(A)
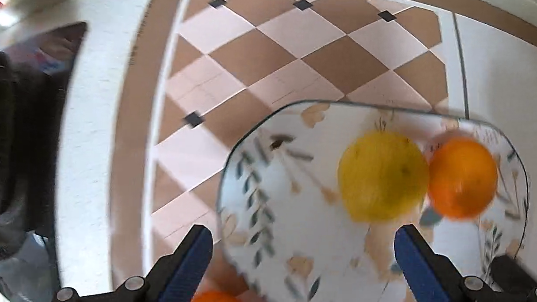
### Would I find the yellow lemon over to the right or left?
right

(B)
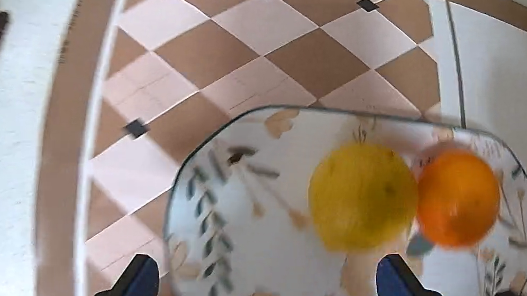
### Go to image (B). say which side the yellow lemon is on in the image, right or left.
right

